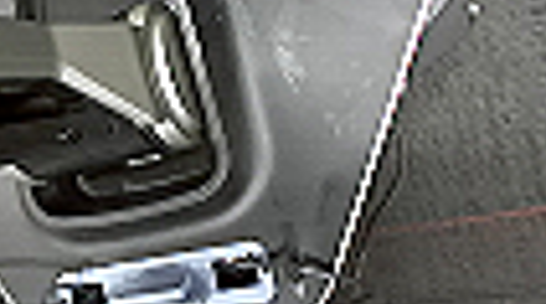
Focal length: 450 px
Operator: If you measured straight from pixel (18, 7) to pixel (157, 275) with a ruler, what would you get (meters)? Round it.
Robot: 0.32 m
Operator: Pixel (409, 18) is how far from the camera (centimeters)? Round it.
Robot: 38 cm
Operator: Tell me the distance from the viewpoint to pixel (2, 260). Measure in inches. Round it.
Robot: 18 in
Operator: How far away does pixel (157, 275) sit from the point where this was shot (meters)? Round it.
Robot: 0.42 m
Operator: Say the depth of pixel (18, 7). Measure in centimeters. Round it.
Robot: 45 cm
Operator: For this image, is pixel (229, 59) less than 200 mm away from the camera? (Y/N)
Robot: N
